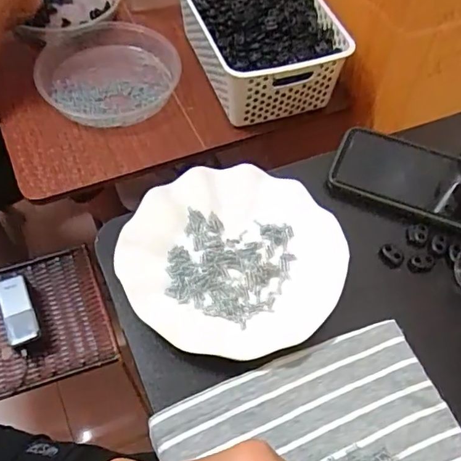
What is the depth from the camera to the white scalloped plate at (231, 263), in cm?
41.6
